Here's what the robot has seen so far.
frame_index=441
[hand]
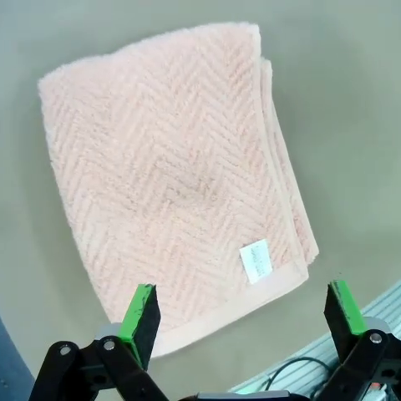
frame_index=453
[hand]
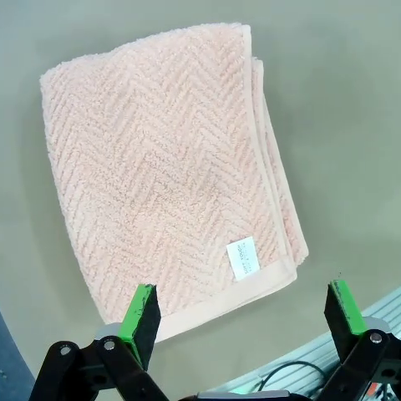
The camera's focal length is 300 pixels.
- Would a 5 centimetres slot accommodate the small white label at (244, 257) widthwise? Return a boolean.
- True
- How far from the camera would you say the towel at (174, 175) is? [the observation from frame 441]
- About 23.5 centimetres.
